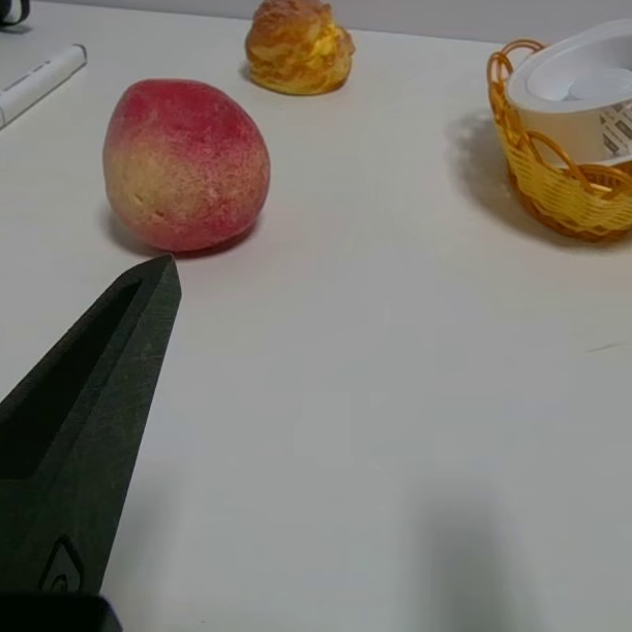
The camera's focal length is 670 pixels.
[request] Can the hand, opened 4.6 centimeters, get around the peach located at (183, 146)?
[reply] Nope.
